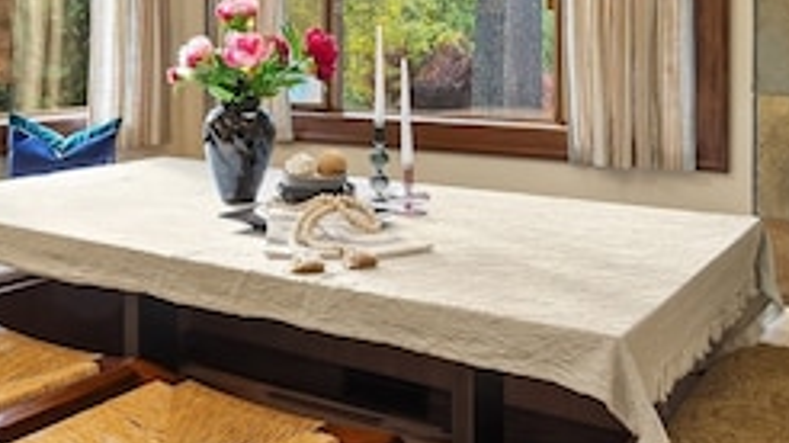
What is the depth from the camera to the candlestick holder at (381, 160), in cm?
239.1
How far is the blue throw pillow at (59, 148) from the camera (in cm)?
344.2
